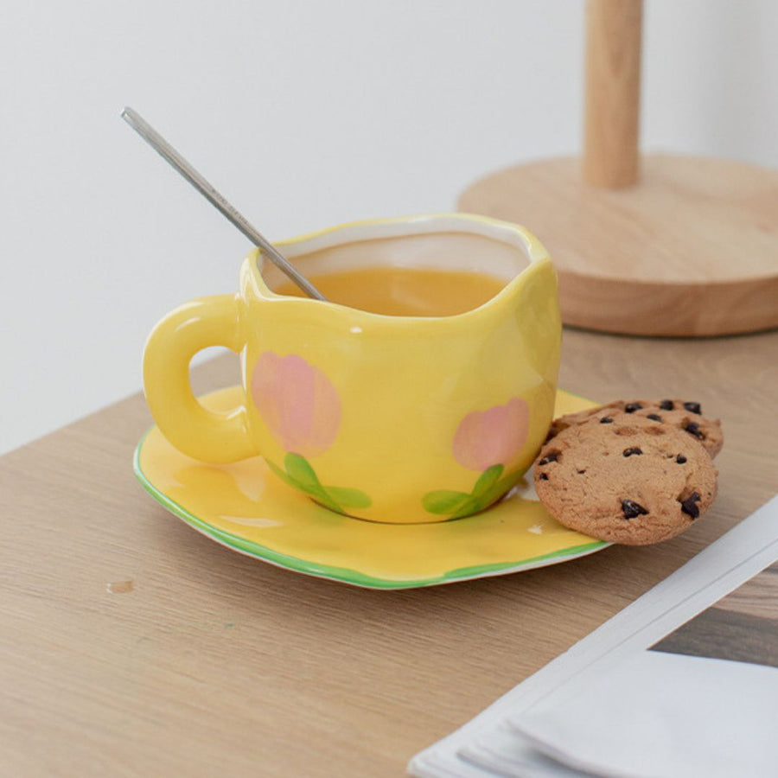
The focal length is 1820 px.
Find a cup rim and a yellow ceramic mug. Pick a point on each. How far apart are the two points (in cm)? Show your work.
Cup rim: pixel (402, 230), depth ~ 59.9 cm
Yellow ceramic mug: pixel (375, 373), depth ~ 52.6 cm
Offset in the image plane ~ 4.8 cm
Depth offset = 59.9 - 52.6 = 7.3 cm
Total distance = sqrt(offset in the image plane**2 + depth offset**2) = sqrt(4.8**2 + 7.3**2) = 8.7 cm
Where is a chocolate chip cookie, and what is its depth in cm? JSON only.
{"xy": [625, 478], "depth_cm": 53.0}
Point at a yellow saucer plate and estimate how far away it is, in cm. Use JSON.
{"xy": [345, 538], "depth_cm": 54.3}
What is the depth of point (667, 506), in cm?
52.2
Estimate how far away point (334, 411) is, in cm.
53.2
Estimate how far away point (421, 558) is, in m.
0.529
